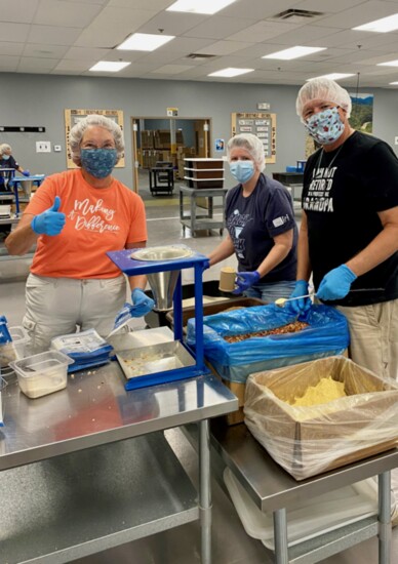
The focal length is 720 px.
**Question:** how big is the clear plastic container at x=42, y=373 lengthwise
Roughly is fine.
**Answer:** 0.2 metres

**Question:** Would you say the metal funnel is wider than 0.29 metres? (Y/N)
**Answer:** N

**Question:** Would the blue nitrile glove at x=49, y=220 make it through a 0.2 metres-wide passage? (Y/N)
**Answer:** Y

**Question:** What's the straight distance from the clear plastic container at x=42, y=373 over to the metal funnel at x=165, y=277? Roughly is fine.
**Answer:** 0.5 metres

